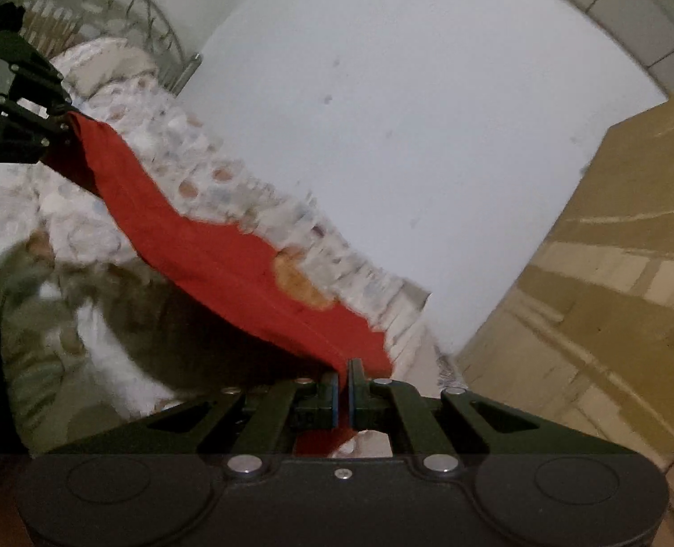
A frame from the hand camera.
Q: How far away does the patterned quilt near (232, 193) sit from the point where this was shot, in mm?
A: 795 millimetres
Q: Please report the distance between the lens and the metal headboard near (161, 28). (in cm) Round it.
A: 127 centimetres
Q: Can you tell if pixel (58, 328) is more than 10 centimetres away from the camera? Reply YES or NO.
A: YES
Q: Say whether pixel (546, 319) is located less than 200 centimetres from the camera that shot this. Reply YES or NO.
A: YES
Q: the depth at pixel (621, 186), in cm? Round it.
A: 101 centimetres
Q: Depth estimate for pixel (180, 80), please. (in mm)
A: 1693 millimetres
